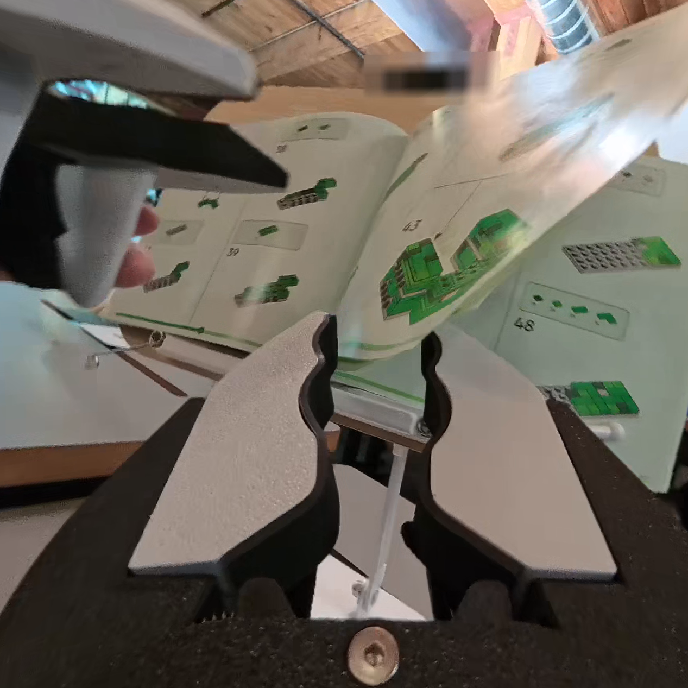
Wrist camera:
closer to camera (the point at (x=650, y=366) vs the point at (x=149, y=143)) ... The point at (x=149, y=143)
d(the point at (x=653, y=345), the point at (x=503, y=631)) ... 21.6 cm
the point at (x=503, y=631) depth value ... 4.9 cm
